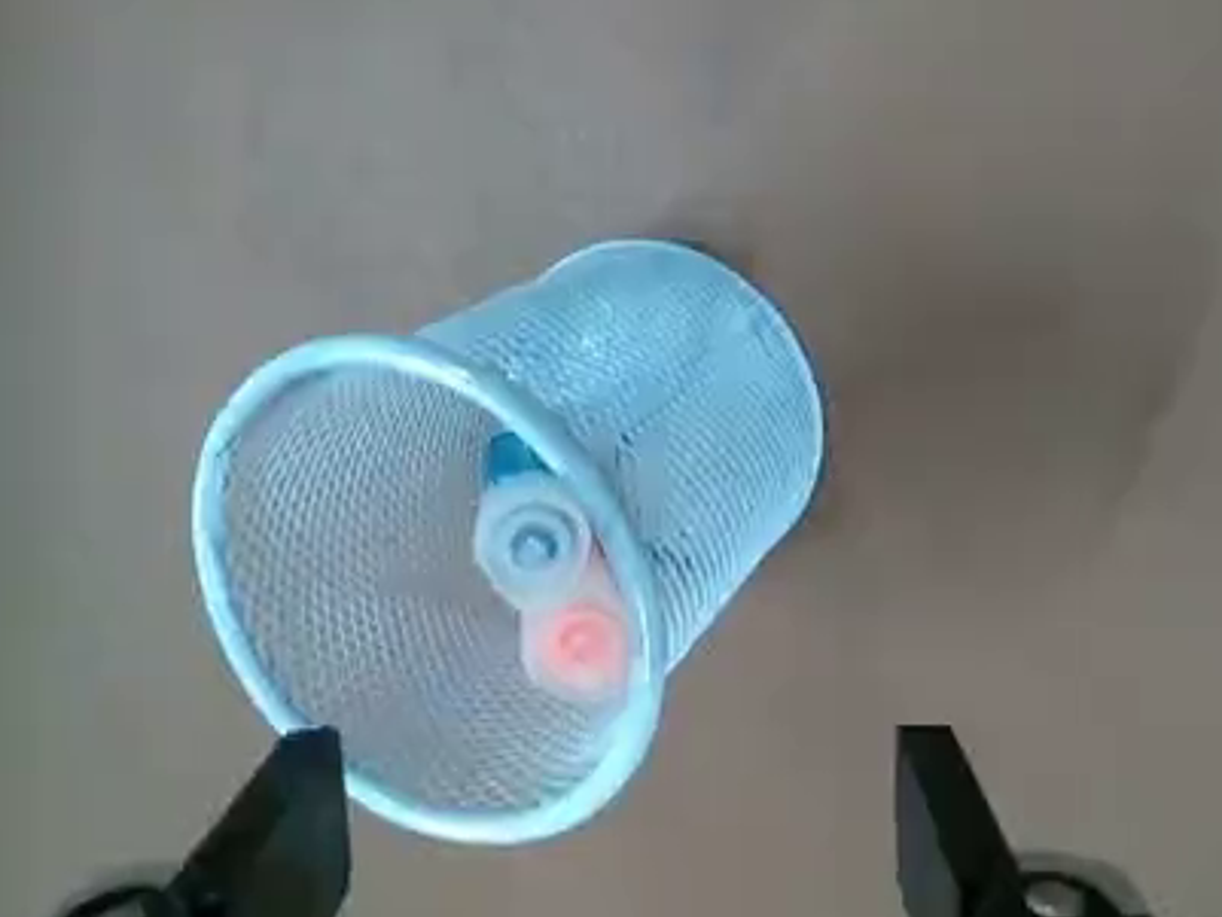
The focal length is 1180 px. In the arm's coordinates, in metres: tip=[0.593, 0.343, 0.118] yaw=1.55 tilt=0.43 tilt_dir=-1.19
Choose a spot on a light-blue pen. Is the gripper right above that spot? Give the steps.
Light-blue pen: pixel (528, 534)
Going straight down, the gripper lands at: (864, 450)
Error right in the picture ≈ -0.030 m
Error up in the picture ≈ 0.015 m (measured in the arm's xy plane; from this camera angle, the point appears below the landing spot)
Picture right, in the arm's axes = (cos(yaw), sin(yaw)) = (cos(1.55), sin(1.55)) = (0.021, 1.000)
Picture up, in the arm's axes = (-sin(yaw), cos(yaw)) = (-1.000, 0.021)
Move = error right × picture right + error up × picture up = -0.030 × (0.021, 1.000) + 0.015 × (-1.000, 0.021) = (-0.016, -0.030) m
Goal = tip + move = (0.593, 0.343) + (-0.016, -0.030) = (0.577, 0.313) m
Length of the move = √((-0.016)² + (-0.030)²) = 0.034 m
Lined up (within 0.02 m)? 0.034 ≥ 0.02, so no
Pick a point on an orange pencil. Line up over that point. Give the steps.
Orange pencil: pixel (577, 644)
Going straight down, the gripper lands at: (864, 450)
Error right in the picture ≈ -0.021 m
Error up in the picture ≈ -0.001 m
Picture right, in the arm's axes = (cos(yaw), sin(yaw)) = (cos(1.55), sin(1.55)) = (0.021, 1.000)
Picture up, in the arm's axes = (-sin(yaw), cos(yaw)) = (-1.000, 0.021)
Move = error right × picture right + error up × picture up = -0.021 × (0.021, 1.000) + (-0.001) × (-1.000, 0.021) = (0.001, -0.021) m
Goal = tip + move = (0.593, 0.343) + (0.001, -0.021) = (0.594, 0.322) m
Length of the move = √(0.001² + (-0.021)²) = 0.021 m
Already lined up (within 0.02 m)? 0.021 ≥ 0.02, so no
